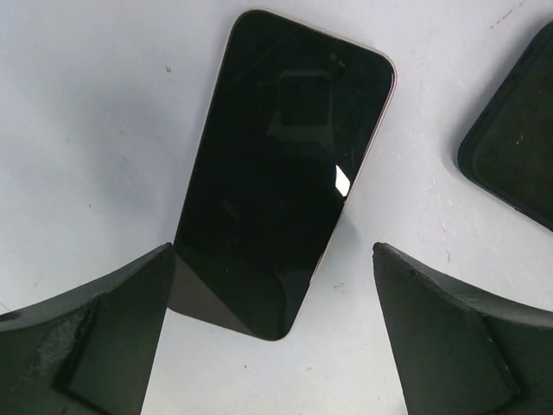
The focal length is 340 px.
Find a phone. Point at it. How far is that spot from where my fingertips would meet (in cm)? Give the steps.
Where the fingertips would meet: at (275, 250), depth ~ 14.9 cm
Phone: at (300, 99), depth ~ 14.3 cm
Forward = object depth - fingertip depth = 14.3 - 14.9 = -0.6 cm
Right of the fingertips ~ 1.1 cm
Down from the fingertips ~ -6.5 cm
Total distance = sqrt(forward**2 + right**2 + down**2) = sqrt((-0.6)**2 + 1.1**2 + (-6.5)**2) = 6.6 cm
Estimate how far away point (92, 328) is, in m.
0.080
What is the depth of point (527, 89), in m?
0.139
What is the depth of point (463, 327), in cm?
7.7
